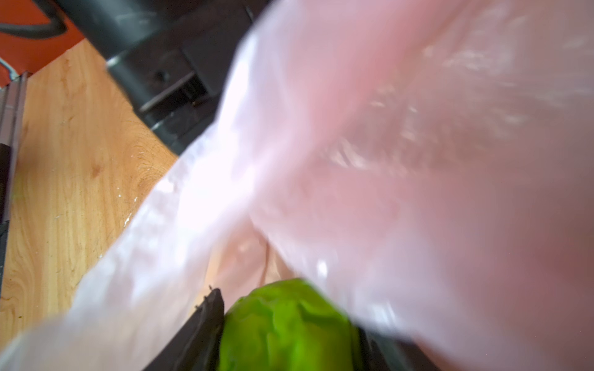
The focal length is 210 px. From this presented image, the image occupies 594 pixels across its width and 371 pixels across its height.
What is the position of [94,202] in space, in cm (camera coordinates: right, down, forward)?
(-21.4, 2.1, 22.5)

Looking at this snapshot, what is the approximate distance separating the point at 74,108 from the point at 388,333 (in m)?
0.475

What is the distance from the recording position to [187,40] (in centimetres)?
8.1

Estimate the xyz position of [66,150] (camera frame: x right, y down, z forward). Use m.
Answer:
(-0.305, -0.040, 0.281)

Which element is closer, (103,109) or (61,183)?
(61,183)

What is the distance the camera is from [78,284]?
18.5 centimetres

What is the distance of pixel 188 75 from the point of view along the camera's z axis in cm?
8.4

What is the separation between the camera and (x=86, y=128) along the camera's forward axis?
29.1 cm

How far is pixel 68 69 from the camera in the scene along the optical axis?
393 millimetres

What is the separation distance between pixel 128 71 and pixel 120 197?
0.194 m

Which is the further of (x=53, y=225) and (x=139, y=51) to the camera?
(x=53, y=225)

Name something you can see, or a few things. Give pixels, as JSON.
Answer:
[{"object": "green fruit", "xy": [289, 327]}]

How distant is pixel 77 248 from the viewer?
0.673 ft

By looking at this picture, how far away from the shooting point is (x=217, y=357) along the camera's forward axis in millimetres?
79

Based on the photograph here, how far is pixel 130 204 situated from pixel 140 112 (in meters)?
0.169

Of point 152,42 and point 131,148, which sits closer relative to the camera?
point 152,42

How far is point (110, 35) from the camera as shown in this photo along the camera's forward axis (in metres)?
0.077

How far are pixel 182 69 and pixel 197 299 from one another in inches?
5.50
